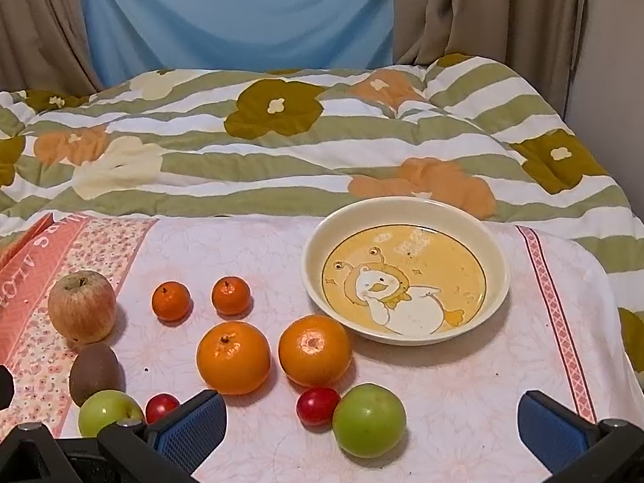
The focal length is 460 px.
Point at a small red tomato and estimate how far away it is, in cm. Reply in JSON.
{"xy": [315, 406], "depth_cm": 32.9}
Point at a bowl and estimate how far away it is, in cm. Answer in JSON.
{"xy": [404, 270], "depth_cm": 45.4}
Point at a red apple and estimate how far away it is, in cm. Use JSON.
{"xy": [84, 298], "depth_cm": 35.3}
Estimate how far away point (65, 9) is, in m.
1.09
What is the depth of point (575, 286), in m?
0.44
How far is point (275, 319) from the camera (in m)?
0.42
